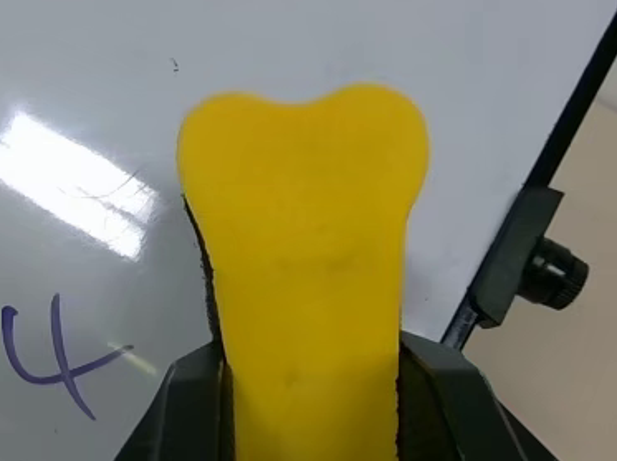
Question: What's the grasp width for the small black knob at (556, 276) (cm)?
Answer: 1.2cm

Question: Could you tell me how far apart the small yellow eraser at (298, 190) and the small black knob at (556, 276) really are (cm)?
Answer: 7.2cm

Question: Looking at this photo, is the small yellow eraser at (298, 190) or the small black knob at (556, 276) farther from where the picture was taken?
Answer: The small black knob

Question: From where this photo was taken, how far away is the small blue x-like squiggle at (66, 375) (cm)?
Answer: 13.7cm

